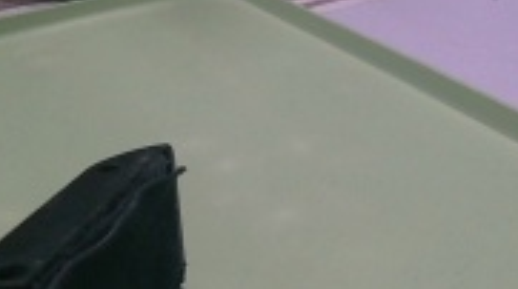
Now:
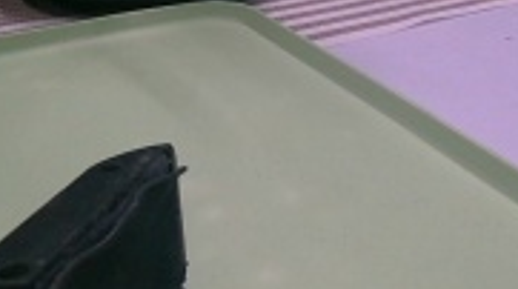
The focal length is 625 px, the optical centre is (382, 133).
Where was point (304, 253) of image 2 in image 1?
[318, 196]
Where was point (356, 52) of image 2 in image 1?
[349, 18]
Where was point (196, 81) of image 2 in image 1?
[196, 51]
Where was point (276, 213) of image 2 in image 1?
[287, 162]
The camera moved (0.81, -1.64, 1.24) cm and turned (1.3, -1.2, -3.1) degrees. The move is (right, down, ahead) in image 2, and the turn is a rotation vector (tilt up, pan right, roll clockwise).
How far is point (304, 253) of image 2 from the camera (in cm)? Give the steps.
In image 1: (318, 196)
Lens distortion: small
Without the rotation = (318, 196) rotated by (-1.3, 1.2, 3.1) degrees = (327, 207)
Parallax in y = 207 - 253 = -46 px
Pixels from centre = 207 - 133 = 74 px
Depth = (focal length × move down - pixels from centre × move ahead) / parallax = (625 × (-1.64) - 74 × 1.24) / (-46) = (-1025 - 91.76) / (-46) = -1116.76 / (-46) = 24.3 cm
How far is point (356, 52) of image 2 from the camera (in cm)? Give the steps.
In image 1: (349, 18)
Lens distortion: small
Without the rotation = (349, 18) rotated by (-1.3, 1.2, 3.1) degrees = (368, 31)
Parallax in y = 31 - 52 = -21 px
Pixels from centre = 31 - 133 = -102 px
Depth = (focal length × move down - pixels from centre × move ahead) / parallax = (625 × (-1.64) - (-102) × 1.24) / (-21) = (-1025 - (-126.48)) / (-21) = -898.52 / (-21) = 42.8 cm
